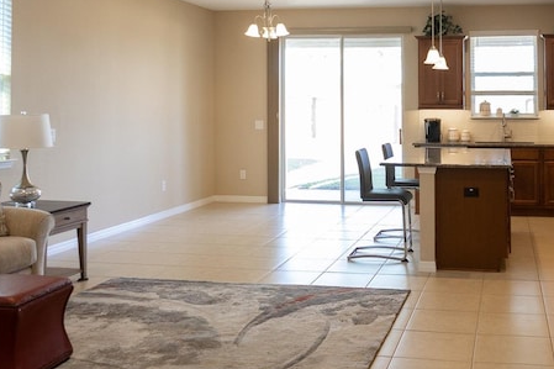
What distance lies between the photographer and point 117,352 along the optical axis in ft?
13.1

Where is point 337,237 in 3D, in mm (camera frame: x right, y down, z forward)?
(602, 529, 7794)

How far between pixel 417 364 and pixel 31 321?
185cm

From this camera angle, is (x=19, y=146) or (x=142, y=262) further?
(x=142, y=262)

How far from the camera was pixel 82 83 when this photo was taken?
24.1ft

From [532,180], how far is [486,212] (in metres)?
3.57

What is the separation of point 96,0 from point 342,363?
504cm

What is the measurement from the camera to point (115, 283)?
18.5 ft

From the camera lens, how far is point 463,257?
241 inches

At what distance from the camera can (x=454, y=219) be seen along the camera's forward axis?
20.0 ft

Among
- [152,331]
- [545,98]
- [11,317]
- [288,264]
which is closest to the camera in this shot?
[11,317]

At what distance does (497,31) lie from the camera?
9.94m

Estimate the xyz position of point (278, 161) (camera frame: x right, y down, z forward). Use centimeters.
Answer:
(2, -32, 1071)

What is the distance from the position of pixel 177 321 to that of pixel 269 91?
6.40 metres

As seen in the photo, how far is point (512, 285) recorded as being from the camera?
5.58 meters

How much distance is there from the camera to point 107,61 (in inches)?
307

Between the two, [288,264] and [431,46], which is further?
[431,46]

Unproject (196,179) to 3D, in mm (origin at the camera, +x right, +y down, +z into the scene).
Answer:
(-1068, -66, 10329)

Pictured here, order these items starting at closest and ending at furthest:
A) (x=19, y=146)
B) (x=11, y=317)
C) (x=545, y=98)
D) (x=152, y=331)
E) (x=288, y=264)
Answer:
(x=11, y=317)
(x=152, y=331)
(x=19, y=146)
(x=288, y=264)
(x=545, y=98)

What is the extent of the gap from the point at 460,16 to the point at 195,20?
3418mm

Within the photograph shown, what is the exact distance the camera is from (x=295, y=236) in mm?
7865

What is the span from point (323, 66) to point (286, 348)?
275 inches

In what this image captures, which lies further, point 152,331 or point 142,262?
point 142,262
